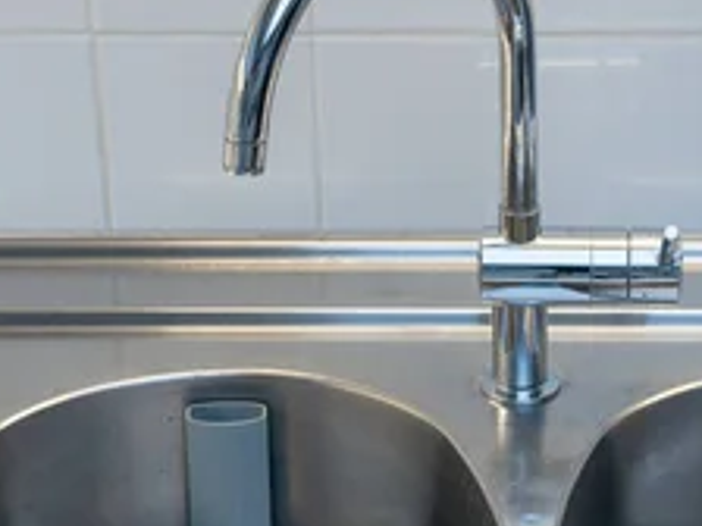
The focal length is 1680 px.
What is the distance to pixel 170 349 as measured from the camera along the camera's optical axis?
1.11m

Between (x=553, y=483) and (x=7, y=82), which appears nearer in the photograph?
(x=553, y=483)

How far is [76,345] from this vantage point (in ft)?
3.66

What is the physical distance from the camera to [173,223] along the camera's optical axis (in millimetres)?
1201

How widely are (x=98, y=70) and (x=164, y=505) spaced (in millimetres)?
298

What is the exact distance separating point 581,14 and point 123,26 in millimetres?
305

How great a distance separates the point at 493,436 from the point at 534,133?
18 centimetres

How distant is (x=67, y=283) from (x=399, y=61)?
28cm

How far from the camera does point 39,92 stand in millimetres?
1166

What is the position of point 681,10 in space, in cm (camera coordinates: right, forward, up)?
(22, 111, 17)

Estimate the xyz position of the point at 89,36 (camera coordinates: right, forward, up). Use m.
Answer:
(-0.17, 1.15, 0.15)

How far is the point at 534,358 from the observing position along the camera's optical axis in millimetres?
1008

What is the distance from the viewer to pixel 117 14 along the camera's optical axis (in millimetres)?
1141

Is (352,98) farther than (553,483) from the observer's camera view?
Yes

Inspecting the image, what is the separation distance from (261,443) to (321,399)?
0.05 meters

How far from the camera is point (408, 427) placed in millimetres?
1025

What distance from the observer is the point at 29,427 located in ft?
3.42

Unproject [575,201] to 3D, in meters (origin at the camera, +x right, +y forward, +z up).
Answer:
(0.16, 1.17, 0.04)

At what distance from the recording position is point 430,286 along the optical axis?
45.3 inches

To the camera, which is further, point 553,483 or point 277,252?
point 277,252

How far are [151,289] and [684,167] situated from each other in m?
0.38
